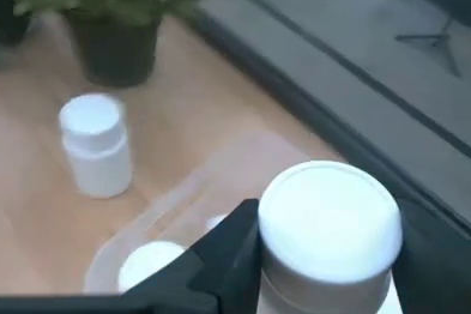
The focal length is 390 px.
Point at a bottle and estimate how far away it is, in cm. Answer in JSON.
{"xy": [96, 146], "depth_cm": 24.8}
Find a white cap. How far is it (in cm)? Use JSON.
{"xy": [157, 253], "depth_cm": 19.7}
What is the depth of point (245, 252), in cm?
7.6
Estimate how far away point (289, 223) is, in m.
0.095
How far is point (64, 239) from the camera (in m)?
0.263
